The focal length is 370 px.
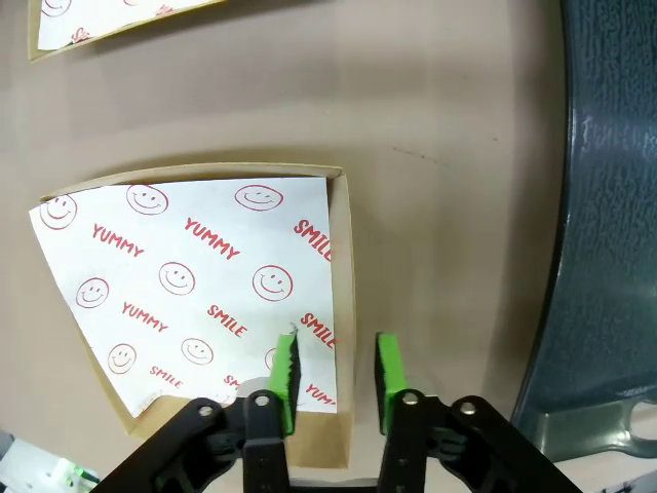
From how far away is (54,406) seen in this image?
0.225 metres

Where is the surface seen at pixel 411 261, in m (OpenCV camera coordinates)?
(0.032, 0.003, 0.149)

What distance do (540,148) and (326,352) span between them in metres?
0.127

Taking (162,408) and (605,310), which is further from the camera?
(162,408)

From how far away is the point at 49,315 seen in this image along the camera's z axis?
0.184 m

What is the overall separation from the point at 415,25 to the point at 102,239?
0.494ft

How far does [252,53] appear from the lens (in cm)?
12.2

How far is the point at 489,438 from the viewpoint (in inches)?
3.21

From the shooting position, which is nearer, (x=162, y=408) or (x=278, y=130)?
(x=278, y=130)

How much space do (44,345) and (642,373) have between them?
38.2 centimetres

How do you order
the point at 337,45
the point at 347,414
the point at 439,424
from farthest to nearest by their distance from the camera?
the point at 347,414 → the point at 337,45 → the point at 439,424

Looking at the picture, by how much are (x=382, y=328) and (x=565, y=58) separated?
0.137 metres

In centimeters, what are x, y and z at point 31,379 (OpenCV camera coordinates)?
(-24.3, 10.0, 21.7)

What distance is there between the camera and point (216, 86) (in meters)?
0.128

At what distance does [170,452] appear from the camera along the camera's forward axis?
0.077m

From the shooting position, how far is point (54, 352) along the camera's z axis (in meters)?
0.197

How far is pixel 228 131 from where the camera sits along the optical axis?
13.4 cm

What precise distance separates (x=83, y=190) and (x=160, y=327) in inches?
3.05

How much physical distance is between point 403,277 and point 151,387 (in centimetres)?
15.2

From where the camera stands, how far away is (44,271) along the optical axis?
171mm

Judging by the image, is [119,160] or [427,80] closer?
[427,80]

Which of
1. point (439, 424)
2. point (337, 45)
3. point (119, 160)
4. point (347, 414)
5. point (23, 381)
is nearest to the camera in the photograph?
point (439, 424)

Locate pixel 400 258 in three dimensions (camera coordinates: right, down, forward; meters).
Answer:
(0.027, 0.001, 0.149)
